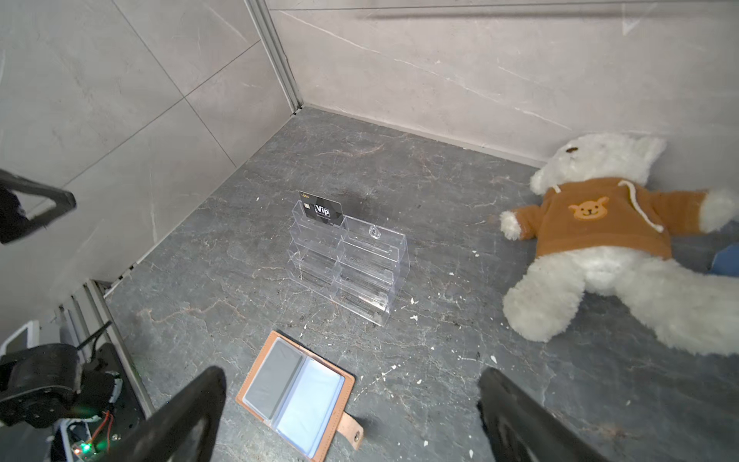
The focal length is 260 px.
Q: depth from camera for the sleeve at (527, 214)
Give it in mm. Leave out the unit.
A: 388
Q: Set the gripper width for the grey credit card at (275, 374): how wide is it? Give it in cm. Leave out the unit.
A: 5.5
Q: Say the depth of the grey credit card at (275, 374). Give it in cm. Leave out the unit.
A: 39.4
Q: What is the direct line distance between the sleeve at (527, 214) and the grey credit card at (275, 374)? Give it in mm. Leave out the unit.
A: 442
